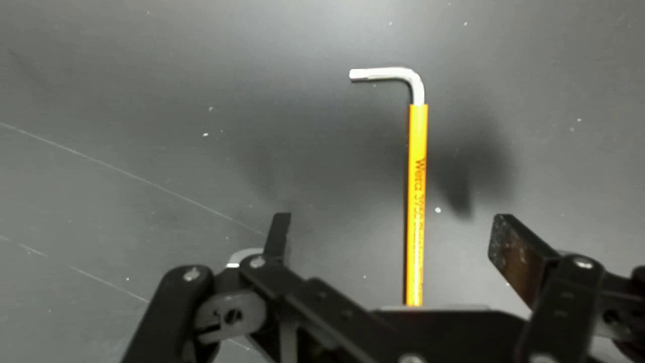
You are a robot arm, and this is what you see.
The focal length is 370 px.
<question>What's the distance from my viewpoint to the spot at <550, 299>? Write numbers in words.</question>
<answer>ninety millimetres</answer>
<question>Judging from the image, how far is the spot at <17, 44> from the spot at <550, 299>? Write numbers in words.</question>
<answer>two hundred forty-two millimetres</answer>
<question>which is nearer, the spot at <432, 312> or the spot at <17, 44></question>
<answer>the spot at <432, 312></answer>
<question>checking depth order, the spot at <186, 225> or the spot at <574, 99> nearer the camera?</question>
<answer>the spot at <574, 99></answer>
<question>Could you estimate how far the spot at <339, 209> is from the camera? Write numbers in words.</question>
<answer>one hundred eighty-nine millimetres</answer>
